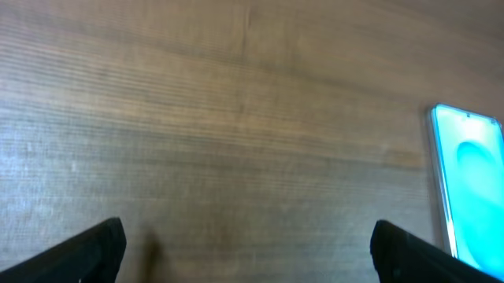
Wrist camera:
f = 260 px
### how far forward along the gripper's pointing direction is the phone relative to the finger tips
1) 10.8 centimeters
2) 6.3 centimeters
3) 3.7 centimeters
1

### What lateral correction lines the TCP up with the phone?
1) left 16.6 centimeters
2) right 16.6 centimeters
2

